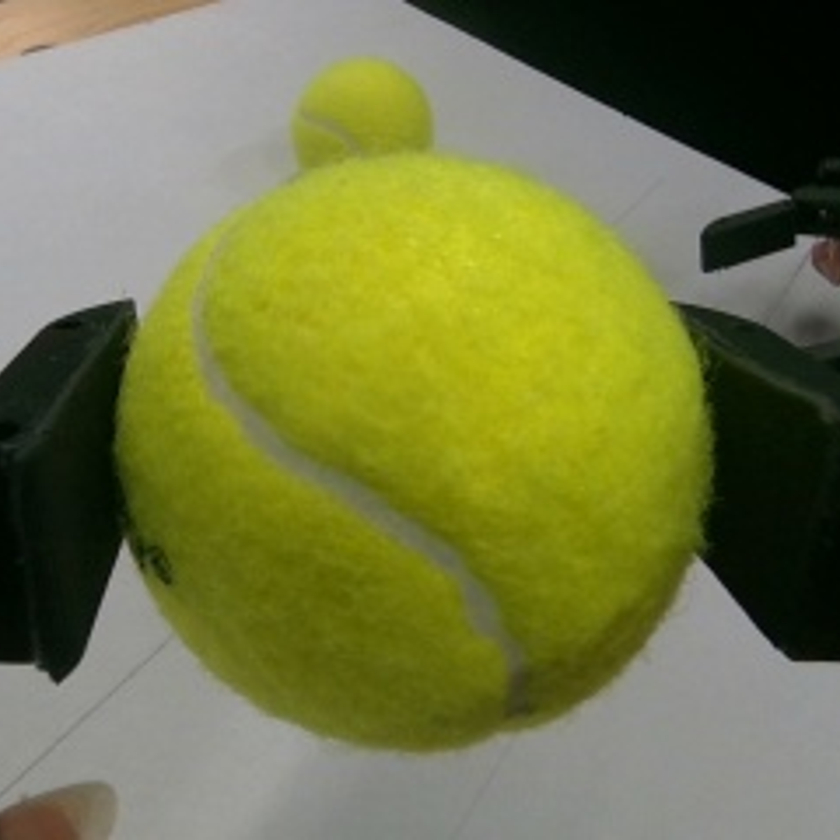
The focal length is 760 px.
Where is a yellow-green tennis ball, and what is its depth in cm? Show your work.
Location: (365, 113)
Edges: (296, 118), (423, 97)
Span in pixels = sqrt((423 - 296)**2 + (118 - 97)**2) = 129 px
Physical span ~ 5.8 cm
Distance from the camera = focal length * physical span / span in pixels = 760 * 5.8 / 129 = 34.2 cm
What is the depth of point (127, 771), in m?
0.190
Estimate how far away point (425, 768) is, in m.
0.206
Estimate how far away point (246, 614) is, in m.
0.061
